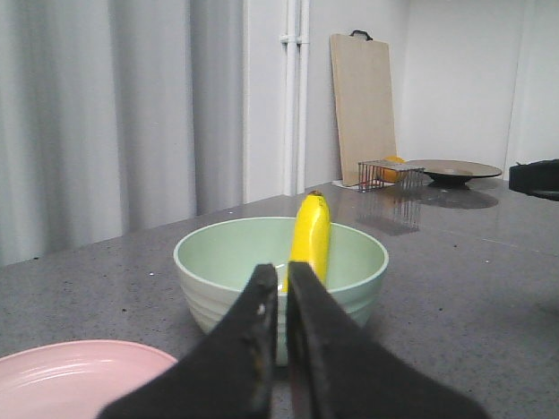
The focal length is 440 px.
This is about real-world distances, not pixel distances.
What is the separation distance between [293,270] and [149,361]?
0.977 ft

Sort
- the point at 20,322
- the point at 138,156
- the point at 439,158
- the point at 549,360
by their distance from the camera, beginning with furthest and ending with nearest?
the point at 439,158
the point at 138,156
the point at 20,322
the point at 549,360

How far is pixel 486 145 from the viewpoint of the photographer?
3.860ft

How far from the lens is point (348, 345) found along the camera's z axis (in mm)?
75

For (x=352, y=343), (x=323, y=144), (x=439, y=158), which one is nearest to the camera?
(x=352, y=343)

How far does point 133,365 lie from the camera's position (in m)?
0.367

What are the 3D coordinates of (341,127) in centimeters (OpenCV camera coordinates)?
(14.8, -19.4, 103.9)

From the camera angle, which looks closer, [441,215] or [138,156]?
[138,156]

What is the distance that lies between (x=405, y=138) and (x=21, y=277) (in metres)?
1.067

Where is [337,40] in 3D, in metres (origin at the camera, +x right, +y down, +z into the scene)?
(0.132, -0.387, 0.999)

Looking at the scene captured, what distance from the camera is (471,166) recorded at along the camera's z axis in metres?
1.196

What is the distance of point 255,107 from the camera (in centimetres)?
90.0

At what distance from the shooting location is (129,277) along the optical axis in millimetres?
576

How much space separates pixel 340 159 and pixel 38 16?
0.674 m

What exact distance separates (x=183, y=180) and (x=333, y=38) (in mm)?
479

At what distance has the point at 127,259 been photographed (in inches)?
25.14

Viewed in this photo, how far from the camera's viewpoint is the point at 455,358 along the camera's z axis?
425mm

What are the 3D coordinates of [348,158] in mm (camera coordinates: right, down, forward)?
(169, -125, 1068)

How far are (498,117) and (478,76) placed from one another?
120mm

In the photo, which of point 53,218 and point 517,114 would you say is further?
point 517,114

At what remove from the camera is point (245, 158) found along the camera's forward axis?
919mm

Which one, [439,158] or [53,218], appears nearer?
[53,218]
